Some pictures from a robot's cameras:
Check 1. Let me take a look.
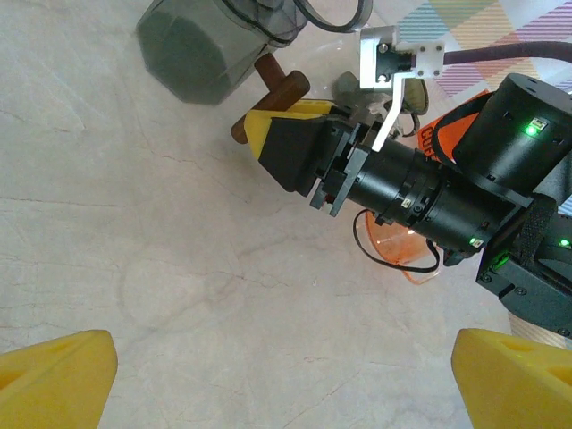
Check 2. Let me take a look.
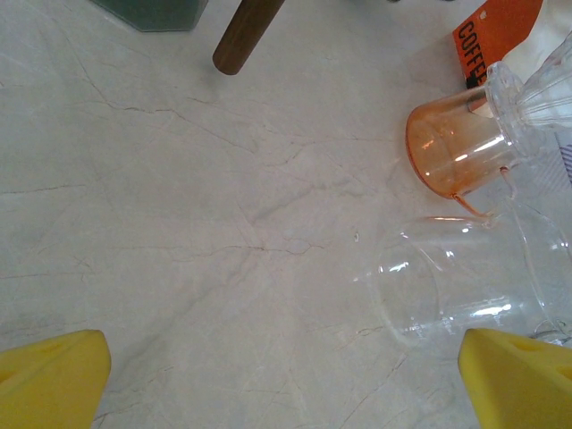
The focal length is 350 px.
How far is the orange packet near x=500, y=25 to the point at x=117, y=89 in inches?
Going straight from the orange packet near x=500, y=25 to the point at x=117, y=89 covers 19.0 inches.
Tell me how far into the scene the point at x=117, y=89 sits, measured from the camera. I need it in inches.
The estimated depth of the point at x=117, y=89 from the camera is 7.8 inches.
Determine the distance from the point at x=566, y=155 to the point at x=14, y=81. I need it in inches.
A string stretched from the point at x=566, y=155 to the point at x=14, y=81 would measure 35.0 inches.
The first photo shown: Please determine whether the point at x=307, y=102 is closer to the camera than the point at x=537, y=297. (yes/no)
no
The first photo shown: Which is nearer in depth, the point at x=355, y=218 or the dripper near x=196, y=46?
Weighing the point at x=355, y=218 against the dripper near x=196, y=46 for camera distance, the nearer is the dripper near x=196, y=46.
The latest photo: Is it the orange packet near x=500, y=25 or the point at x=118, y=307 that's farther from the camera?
Of the orange packet near x=500, y=25 and the point at x=118, y=307, the more remote from the camera is the orange packet near x=500, y=25.
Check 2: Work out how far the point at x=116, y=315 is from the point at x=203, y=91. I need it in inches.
The distance separating the point at x=116, y=315 and the point at x=203, y=91 is roughly 5.8 inches.
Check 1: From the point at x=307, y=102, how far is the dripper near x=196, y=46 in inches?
Measured in 3D, the distance from the point at x=307, y=102 to the dripper near x=196, y=46 is 3.8 inches.
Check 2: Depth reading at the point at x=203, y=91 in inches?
The z-distance from the camera to the point at x=203, y=91 is 9.1 inches.
